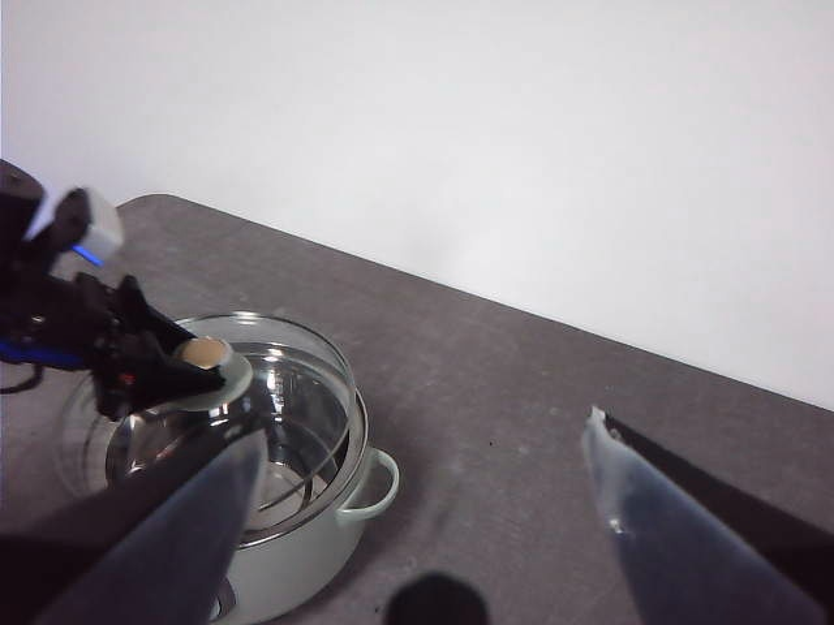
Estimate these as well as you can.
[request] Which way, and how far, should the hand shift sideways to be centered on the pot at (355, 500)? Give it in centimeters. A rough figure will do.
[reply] Approximately 6 centimeters to the left.
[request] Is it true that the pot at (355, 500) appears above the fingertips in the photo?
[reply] No.
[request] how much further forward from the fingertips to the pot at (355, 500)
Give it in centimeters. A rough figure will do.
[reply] Approximately 29 centimeters.
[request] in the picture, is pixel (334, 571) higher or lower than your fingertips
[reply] Pixel (334, 571) is lower in the picture.
